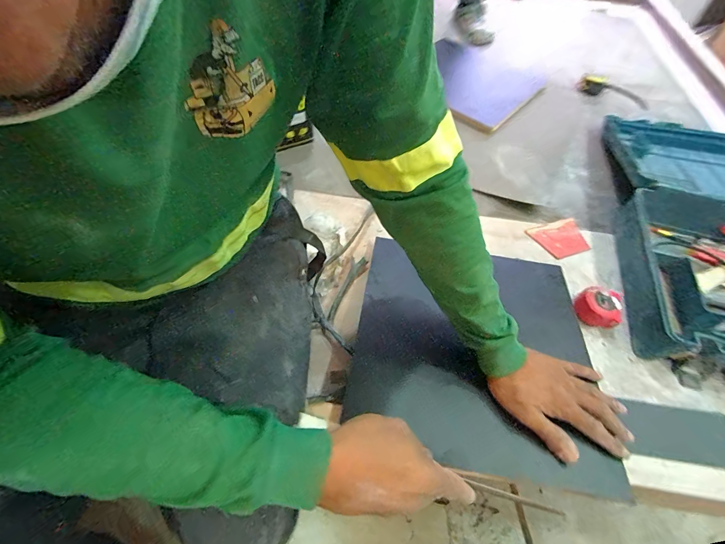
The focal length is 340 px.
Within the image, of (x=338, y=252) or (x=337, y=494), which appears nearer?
(x=337, y=494)

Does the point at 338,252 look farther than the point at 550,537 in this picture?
No

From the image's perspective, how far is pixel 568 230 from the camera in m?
0.707

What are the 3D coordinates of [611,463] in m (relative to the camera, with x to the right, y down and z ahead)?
(0.310, 0.238, 0.421)

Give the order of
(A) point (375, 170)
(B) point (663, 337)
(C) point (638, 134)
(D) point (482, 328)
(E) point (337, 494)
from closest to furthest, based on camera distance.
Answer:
(E) point (337, 494), (A) point (375, 170), (D) point (482, 328), (B) point (663, 337), (C) point (638, 134)

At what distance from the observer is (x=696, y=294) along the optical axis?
0.548 m

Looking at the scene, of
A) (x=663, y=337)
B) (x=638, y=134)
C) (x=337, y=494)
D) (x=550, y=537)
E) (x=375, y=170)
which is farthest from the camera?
(x=638, y=134)

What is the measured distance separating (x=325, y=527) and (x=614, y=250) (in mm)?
828

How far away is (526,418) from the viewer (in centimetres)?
42.7

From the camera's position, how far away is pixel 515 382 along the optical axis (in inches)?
17.13

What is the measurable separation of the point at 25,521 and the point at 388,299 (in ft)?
1.766

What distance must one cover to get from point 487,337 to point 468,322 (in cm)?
2.9

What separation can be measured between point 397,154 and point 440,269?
0.510 ft

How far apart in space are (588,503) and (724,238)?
635mm

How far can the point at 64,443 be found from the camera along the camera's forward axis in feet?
0.699

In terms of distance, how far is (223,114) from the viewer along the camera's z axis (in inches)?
9.30

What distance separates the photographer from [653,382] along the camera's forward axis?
55.2 cm

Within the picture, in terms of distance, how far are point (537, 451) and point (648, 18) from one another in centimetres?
171.5

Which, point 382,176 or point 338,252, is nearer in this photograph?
point 382,176

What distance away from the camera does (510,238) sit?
2.328 feet

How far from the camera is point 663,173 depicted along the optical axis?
0.791 m

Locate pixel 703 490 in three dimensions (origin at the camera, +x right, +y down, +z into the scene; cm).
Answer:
(43.1, 27.7, 42.8)

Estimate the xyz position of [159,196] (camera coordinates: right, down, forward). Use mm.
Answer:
(-143, -53, 239)
